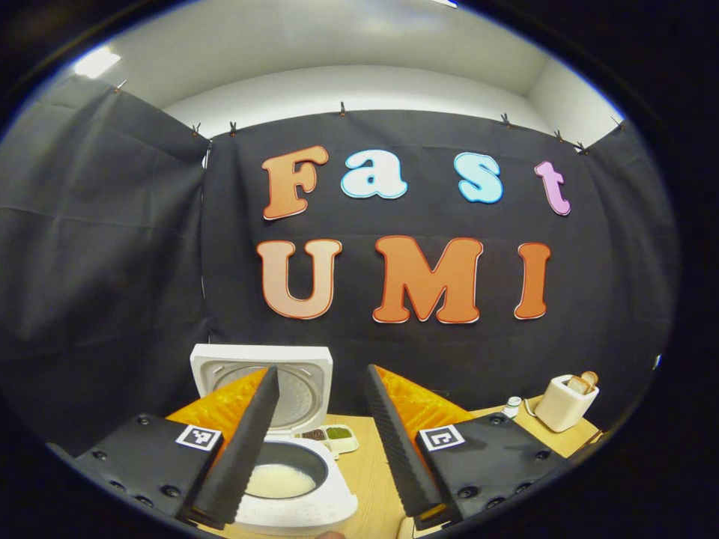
The depth of the spot at (x=493, y=258) is 29.3 inches.
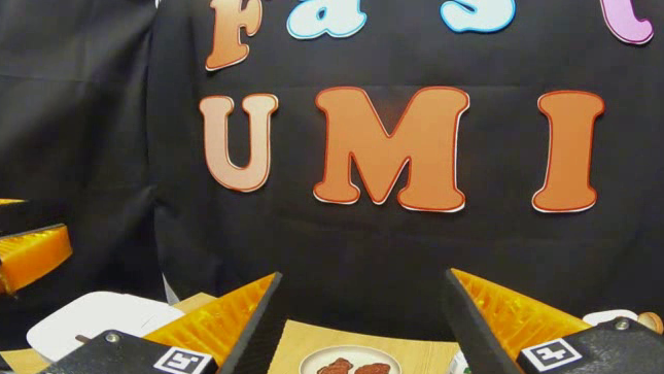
The depth of the spot at (x=249, y=258) is 38.9 inches.
